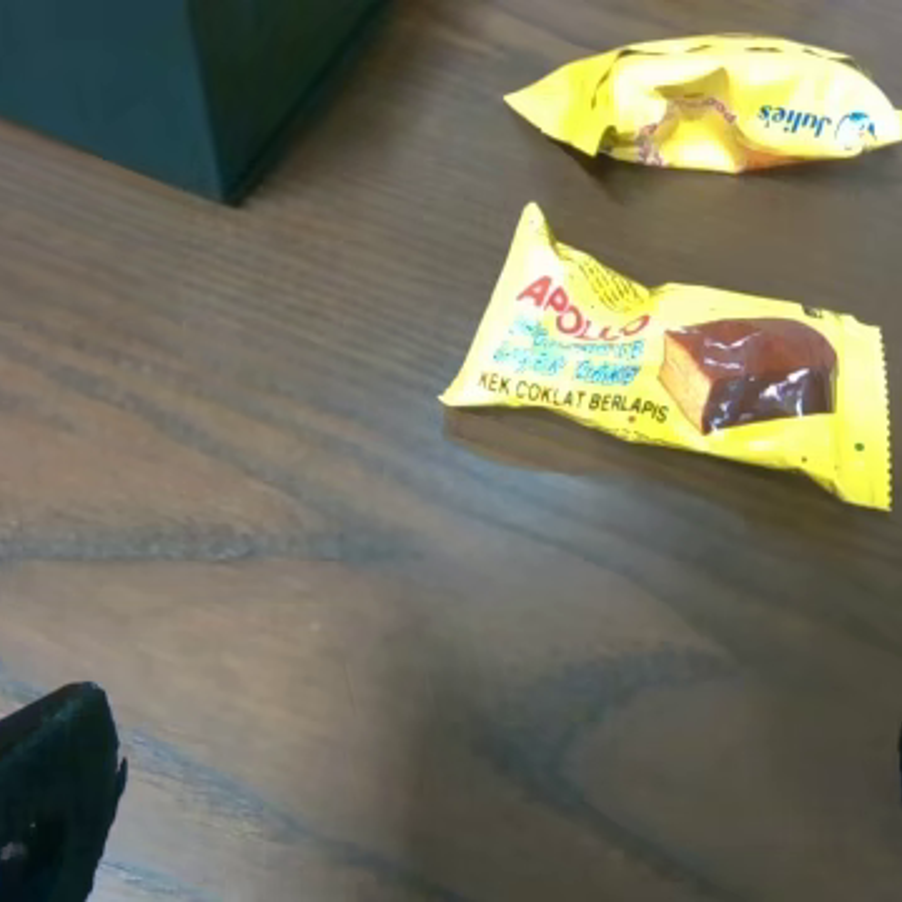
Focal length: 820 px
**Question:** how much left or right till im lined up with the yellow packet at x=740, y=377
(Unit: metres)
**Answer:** Just about 0.058 metres right.

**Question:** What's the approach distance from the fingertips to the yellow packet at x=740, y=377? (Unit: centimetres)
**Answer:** Looks like 11.3 centimetres.

